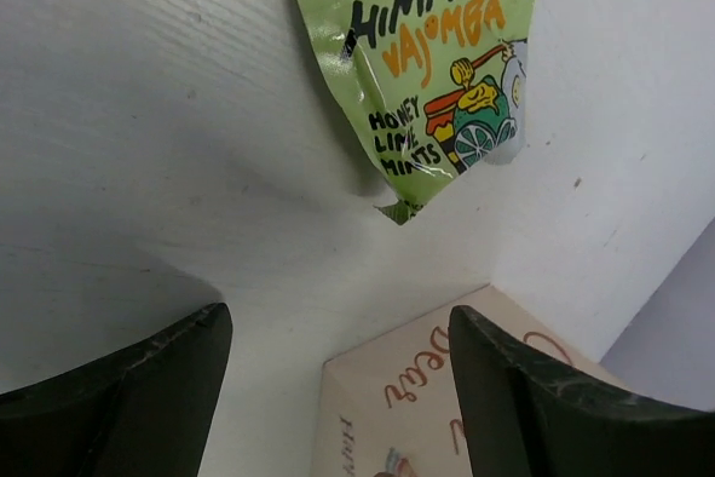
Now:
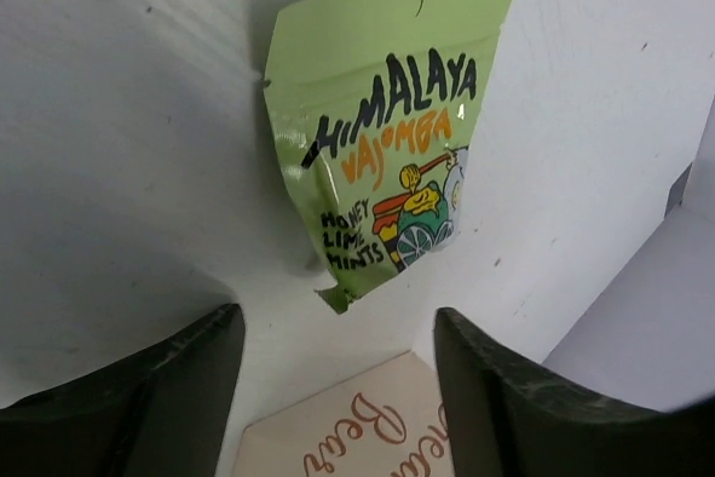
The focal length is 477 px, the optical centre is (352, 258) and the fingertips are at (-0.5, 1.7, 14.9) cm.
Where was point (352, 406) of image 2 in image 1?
[431, 339]
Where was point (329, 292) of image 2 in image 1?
[391, 207]
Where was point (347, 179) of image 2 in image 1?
[391, 72]
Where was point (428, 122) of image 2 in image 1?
[477, 10]
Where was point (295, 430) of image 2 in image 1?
[375, 363]
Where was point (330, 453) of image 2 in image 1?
[411, 383]
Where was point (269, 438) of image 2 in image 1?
[349, 372]
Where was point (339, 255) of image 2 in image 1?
[392, 160]
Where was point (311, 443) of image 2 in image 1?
[391, 375]
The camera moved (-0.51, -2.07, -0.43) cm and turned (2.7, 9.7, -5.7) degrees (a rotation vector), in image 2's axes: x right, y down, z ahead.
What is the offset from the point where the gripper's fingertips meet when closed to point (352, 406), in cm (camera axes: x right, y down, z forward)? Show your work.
Same point in image 1: (431, 339)
Lens distortion: small
Corrected for the turn = (431, 339) rotated by (-2.7, -9.7, 5.7) degrees = (341, 365)
Parallax in y = 365 − 406 = -41 px
Pixels from centre = 365 − 258 = 107 px
Depth = (focal length × move down − pixels from centre × move ahead) ÷ parallax = (477 × (-2.07) − 107 × (-0.43)) ÷ (-41) = (-987.39 − (-46.01)) ÷ (-41) = -941.38 ÷ (-41) = 23.0 cm
Right of the camera = (x − centre x) × depth ÷ focal length = (352 − 352) × 23.0 ÷ 477 = 0.0 cm
Down from the camera = (y − centre y) × depth ÷ focal length = (406 − 258) × 23.0 ÷ 477 = 7.1 cm
From the fingertips = (right, down, depth) − fingertips = (0.0, 7.1, 23.0) − (-0.5, 1.7, 14.9) = (0.5, 5.4, 8.1) cm
Is that point where the fingertips would close? no
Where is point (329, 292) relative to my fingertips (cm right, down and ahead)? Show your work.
Same point in image 1: (391, 207)
Lens distortion: small
Corrected for the turn = (391, 207) rotated by (-2.7, -9.7, 5.7) degrees = (314, 230)
Parallax in y = 230 − 292 = -62 px
Pixels from centre = 230 − 258 = -28 px
Depth = (focal length × move down − pixels from centre × move ahead) ÷ parallax = (477 × (-2.07) − (-28) × (-0.43)) ÷ (-62) = (-987.39 − 12.04) ÷ (-62) = -999.43 ÷ (-62) = 16.1 cm
Right of the camera = (x − centre x) × depth ÷ focal length = (329 − 352) × 16.1 ÷ 477 = -0.8 cm
Down from the camera = (y − centre y) × depth ÷ focal length = (292 − 258) × 16.1 ÷ 477 = 1.1 cm
From the fingertips = (right, down, depth) − fingertips = (-0.8, 1.1, 16.1) − (-0.5, 1.7, 14.9) = (-0.3, -0.6, 1.2) cm
Is that point where the fingertips would close? maybe
